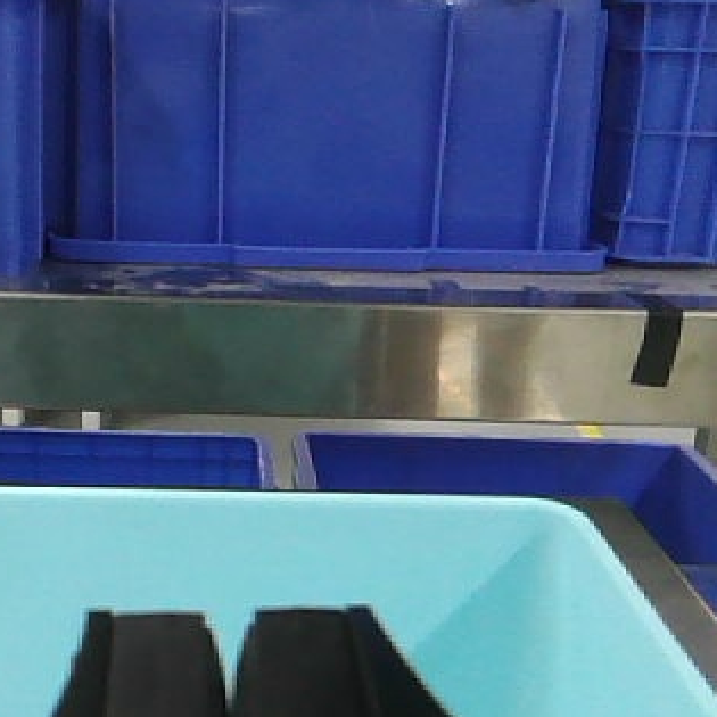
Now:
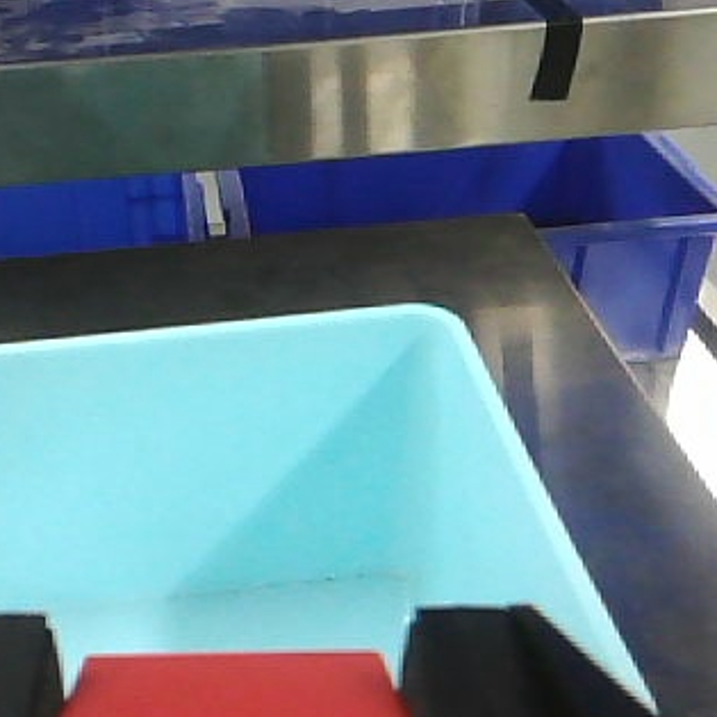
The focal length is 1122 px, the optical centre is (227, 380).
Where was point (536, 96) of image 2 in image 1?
[636, 381]
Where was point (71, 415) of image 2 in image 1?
[174, 573]
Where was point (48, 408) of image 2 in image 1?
[153, 563]
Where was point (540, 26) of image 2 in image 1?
[642, 313]
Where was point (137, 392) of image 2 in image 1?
[244, 557]
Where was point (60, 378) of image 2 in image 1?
[169, 531]
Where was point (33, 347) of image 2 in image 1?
[147, 495]
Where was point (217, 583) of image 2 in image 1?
out of view
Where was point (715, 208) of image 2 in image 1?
out of view
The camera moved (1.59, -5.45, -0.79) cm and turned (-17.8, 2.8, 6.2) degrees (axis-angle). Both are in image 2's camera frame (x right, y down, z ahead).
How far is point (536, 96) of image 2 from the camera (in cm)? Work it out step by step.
Same point in image 1: (636, 381)
Lens distortion: small
Corrected for the turn = (636, 381) rotated by (17.8, -2.8, -6.2) degrees = (574, -20)
Disparity in y = -20 - 96 = -116 px
Pixels from centre = -20 - 380 = -400 px
Depth = (focal length * move down - pixels from centre * move ahead) / disparity = (1122 * (-5.45) - (-400) * (-0.79)) / (-116) = (-6114.9 - 316) / (-116) = -6430.9 / (-116) = 55.4 cm
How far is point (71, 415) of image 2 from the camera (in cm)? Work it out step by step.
Same point in image 1: (174, 573)
Lens distortion: small
Corrected for the turn = (174, 573) rotated by (17.8, -2.8, -6.2) degrees = (121, 230)
Disparity in y = 230 - 415 = -185 px
Pixels from centre = 230 - 380 = -150 px
Depth = (focal length * move down - pixels from centre * move ahead) / disparity = (1122 * (-5.45) - (-150) * (-0.79)) / (-185) = (-6114.9 - 118.5) / (-185) = -6233.4 / (-185) = 33.7 cm
